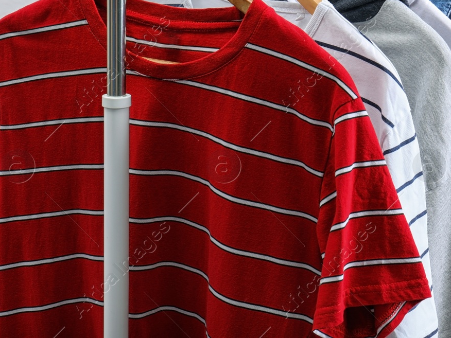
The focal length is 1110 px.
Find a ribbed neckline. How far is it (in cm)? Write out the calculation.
Pixel: (175, 29)
Endpoints: (85, 17), (248, 40)
Size in pixels = sqrt((248 - 85)^2 + (40 - 17)^2) = 165 px
Actual size: about 17.7 cm
Depth = focal length * actual size / size in pixels = 1110 * 17.7 / 165 = 119.1 cm
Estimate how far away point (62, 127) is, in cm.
121.3
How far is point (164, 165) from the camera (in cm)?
121.3
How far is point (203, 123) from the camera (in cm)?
118.2
